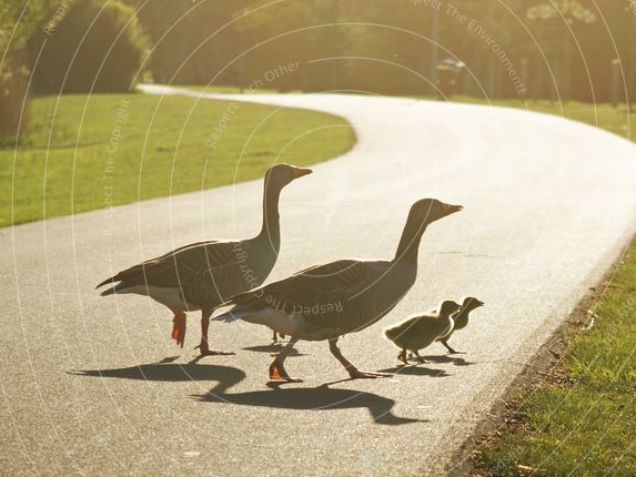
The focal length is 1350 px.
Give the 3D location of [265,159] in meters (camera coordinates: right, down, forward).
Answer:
(-1.38, -2.10, 35.66)

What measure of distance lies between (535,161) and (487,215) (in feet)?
41.0

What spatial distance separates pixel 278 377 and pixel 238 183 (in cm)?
1992

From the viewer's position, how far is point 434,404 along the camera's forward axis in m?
9.31

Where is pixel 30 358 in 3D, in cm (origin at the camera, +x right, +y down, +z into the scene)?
(-229, 96, 1077)

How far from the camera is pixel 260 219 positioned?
2211 centimetres

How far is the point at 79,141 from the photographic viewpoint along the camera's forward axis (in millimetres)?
43075

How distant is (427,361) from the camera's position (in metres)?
11.2

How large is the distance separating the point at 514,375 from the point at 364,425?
2.13 meters

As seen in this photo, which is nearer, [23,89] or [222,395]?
[222,395]

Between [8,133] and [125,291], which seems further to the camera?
[8,133]

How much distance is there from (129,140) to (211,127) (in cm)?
473

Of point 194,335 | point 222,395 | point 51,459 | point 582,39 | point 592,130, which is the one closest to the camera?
point 51,459

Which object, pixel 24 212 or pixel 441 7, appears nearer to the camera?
pixel 24 212

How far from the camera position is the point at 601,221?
73.6 feet

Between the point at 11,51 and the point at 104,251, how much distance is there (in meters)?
22.2

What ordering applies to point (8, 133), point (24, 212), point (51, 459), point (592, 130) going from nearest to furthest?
point (51, 459), point (24, 212), point (8, 133), point (592, 130)

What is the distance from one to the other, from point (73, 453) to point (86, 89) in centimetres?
6606

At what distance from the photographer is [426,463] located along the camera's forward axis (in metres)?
7.68

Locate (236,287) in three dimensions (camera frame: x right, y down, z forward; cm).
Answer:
(-60, 36, 993)

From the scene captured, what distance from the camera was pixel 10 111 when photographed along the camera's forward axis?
136ft

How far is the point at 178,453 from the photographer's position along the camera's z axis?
25.7ft

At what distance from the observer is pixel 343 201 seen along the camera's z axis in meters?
25.5
